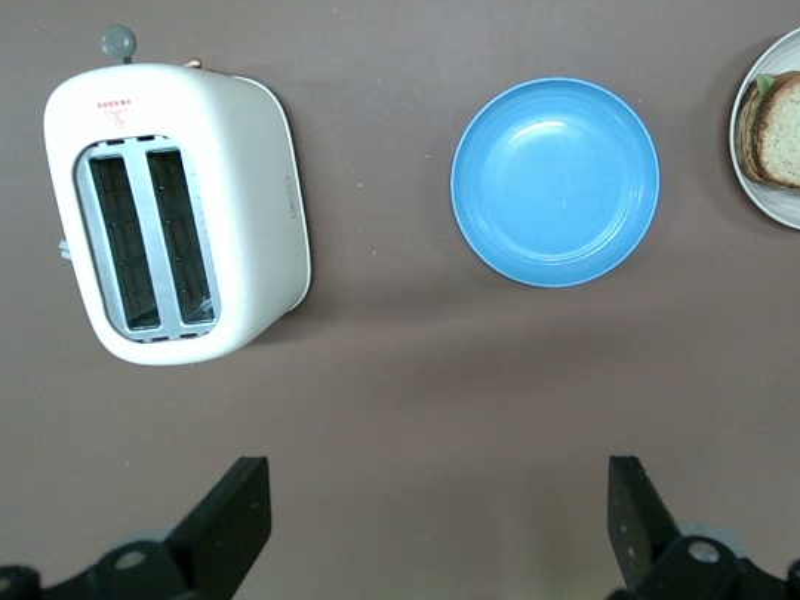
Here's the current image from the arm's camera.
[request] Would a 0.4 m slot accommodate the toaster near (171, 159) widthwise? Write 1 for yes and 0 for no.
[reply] 1
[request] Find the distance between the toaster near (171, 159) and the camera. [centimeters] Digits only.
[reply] 42.3
